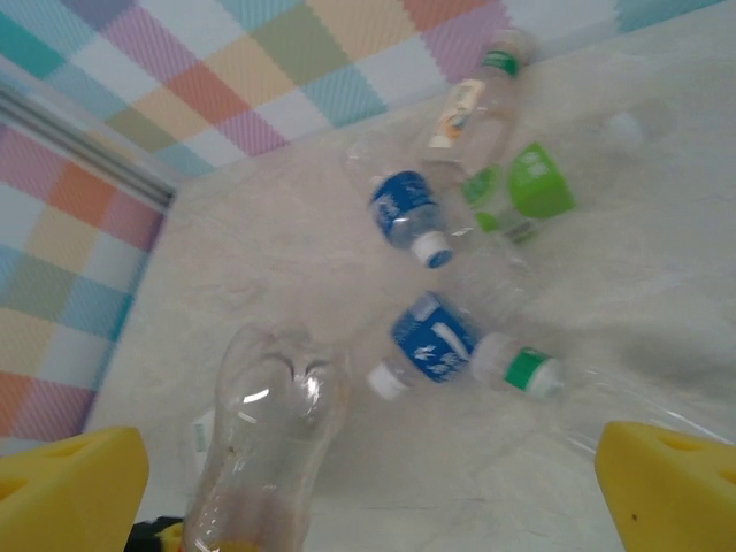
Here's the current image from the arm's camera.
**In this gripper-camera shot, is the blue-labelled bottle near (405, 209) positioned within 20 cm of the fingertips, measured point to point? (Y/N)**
N

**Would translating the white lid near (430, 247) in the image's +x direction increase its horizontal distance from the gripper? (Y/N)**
Y

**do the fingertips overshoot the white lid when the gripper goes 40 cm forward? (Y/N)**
Y

